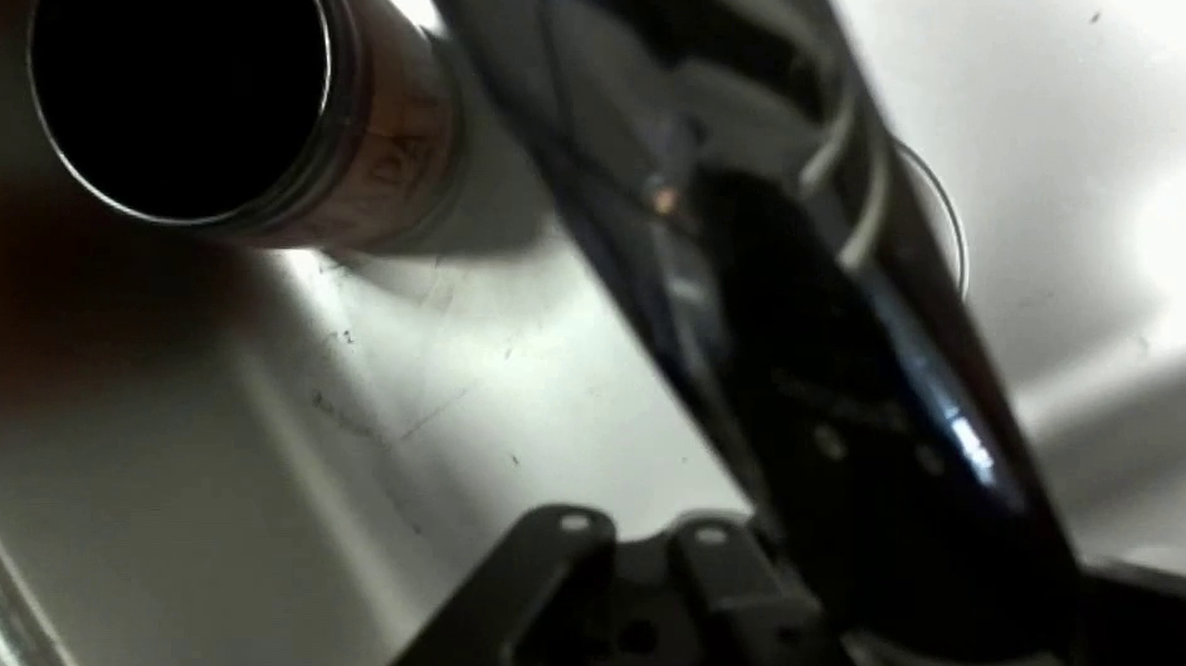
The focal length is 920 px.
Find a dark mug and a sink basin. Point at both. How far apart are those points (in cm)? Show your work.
Dark mug: pixel (248, 94), depth ≈ 26.3 cm
Sink basin: pixel (176, 522), depth ≈ 29.6 cm
Difference in the image plane ≈ 13.1 cm
Depth difference = 29.6 − 26.3 = 3.3 cm
Distance = √(difference in the image plane² + depth difference²) = √(13.1² + 3.3²) = 13.5 cm
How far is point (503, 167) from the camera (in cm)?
36.4
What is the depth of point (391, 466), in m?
0.374
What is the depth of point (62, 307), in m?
0.297
